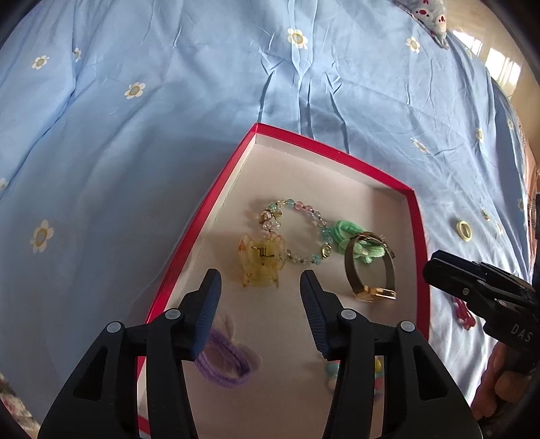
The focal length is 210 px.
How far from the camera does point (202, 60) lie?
291 millimetres

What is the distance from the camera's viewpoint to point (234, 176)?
19.1 centimetres

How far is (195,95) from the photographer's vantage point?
30.5 centimetres

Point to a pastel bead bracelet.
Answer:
(304,233)

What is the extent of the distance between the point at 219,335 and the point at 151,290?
6.5 centimetres

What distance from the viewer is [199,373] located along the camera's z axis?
10.8 cm

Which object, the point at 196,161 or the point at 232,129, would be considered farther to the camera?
the point at 232,129

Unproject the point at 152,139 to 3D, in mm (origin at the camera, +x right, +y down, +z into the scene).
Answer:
(-144, -110, 237)

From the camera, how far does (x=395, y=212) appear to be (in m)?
0.214

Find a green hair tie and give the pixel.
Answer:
[341,231]

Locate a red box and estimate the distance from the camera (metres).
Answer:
(371,168), 0.211 metres

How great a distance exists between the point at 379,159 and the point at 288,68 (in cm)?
23.3

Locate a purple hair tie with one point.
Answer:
(223, 363)

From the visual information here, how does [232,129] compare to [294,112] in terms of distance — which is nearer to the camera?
[232,129]

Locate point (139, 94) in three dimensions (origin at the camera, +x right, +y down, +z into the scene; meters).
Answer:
(-0.228, -0.240, 0.289)

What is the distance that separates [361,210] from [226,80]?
312 mm

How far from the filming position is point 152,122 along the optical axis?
25.6 cm

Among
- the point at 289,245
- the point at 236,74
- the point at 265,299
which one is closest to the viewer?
the point at 265,299

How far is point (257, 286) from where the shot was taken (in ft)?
0.486

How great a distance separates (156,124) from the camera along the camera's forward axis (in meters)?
0.255

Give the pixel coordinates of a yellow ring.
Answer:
(463,230)

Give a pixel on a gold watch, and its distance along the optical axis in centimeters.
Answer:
(371, 274), 16.9 centimeters

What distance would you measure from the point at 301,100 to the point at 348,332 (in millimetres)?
373
